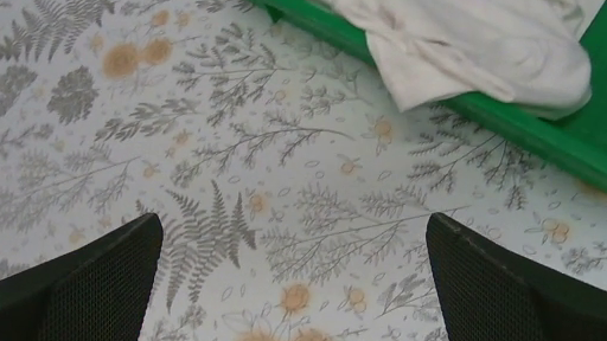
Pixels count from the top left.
If the photo were flipped vertically, which side would the floral cloth located at [102, 85] be on, right or left? Answer in JSON. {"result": "left"}
Which way should the wrist camera pan, left or right, to push the floral cloth located at [102, 85] out of the image soonest? Answer in JSON. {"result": "right"}
